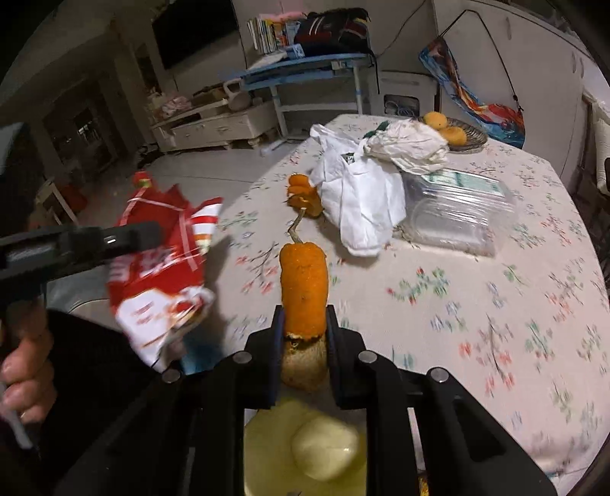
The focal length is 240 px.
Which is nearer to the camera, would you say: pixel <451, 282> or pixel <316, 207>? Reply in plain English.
The nearer one is pixel <451, 282>.

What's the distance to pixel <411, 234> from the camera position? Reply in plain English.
19.7 cm.

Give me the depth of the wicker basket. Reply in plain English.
Roughly 29.5 cm.

